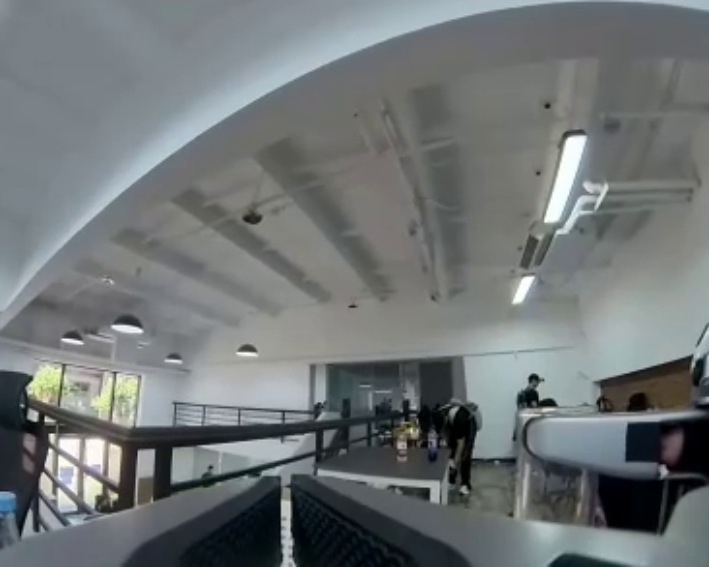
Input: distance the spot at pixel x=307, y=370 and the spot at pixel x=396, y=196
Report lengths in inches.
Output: ~175.2 inches.
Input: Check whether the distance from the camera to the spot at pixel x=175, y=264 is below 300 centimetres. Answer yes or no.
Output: No.
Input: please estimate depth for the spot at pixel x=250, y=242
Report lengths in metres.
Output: ~4.834 metres.
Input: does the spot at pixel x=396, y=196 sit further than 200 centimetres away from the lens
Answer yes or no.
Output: Yes.
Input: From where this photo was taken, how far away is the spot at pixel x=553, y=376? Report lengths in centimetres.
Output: ~551.0 centimetres.
